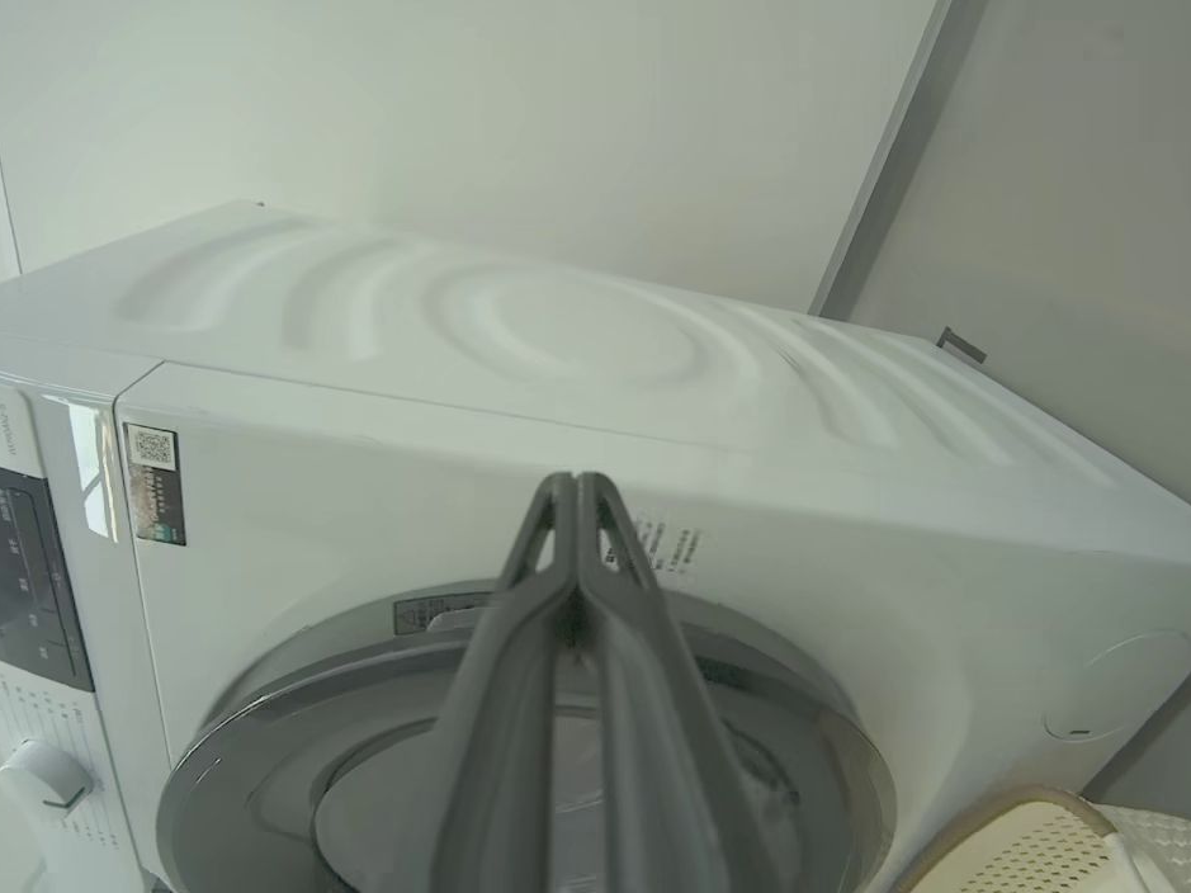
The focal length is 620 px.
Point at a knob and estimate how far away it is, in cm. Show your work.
Location: (41, 779)
Endpoints: (15, 750), (71, 807)
Apparent span = √((71 − 15)² + (807 − 750)²) = 80 px
Physical span ≈ 5.2 cm
Distance from the camera = focal length × physical span / apparent span = 620 × 5.2 / 80 = 40.3 cm
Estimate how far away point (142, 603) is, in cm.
34.1
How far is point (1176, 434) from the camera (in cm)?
48.4
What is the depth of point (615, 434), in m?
0.35
